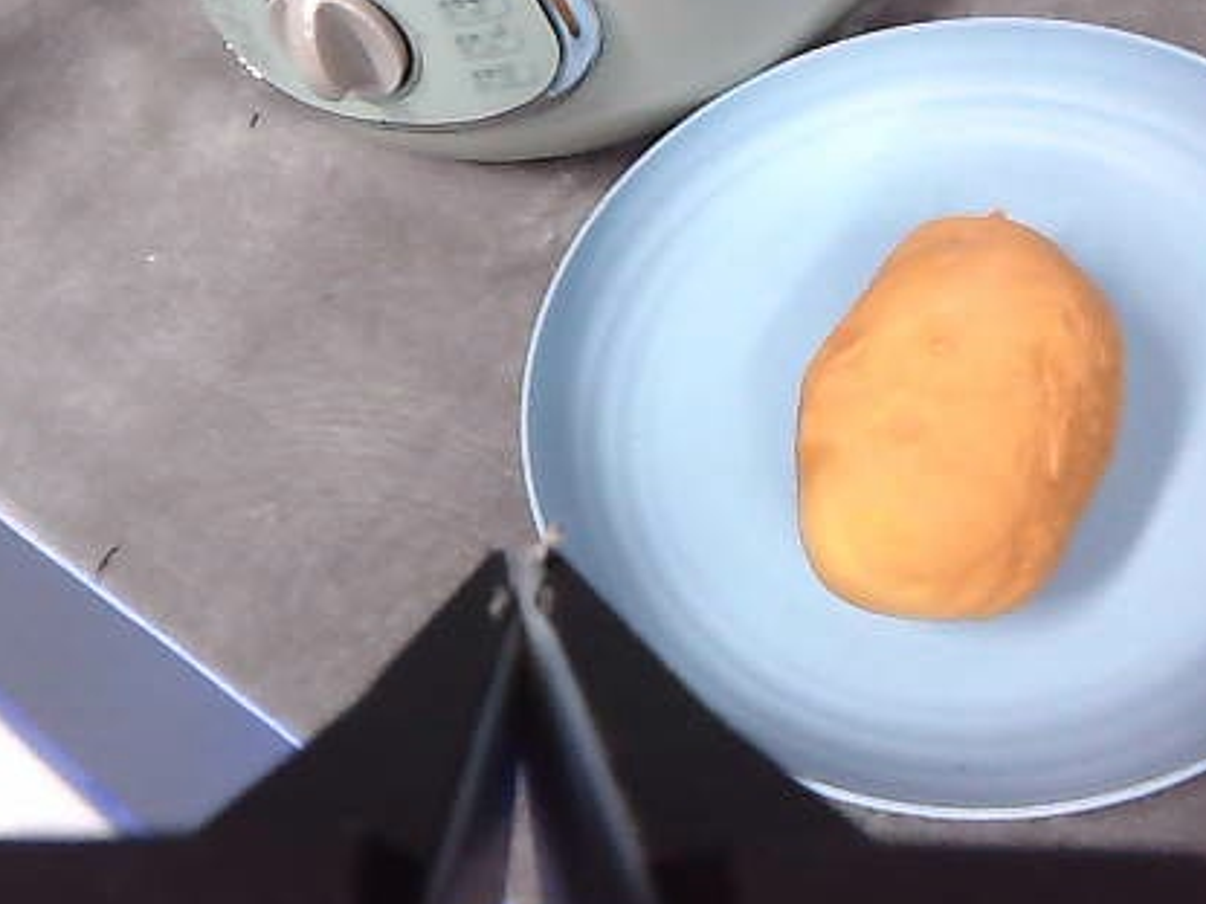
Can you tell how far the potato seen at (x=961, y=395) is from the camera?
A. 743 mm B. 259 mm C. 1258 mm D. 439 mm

B. 259 mm

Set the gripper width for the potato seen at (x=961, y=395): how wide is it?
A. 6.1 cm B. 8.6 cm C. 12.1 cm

A. 6.1 cm

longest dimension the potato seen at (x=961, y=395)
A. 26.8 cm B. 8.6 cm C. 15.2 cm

B. 8.6 cm

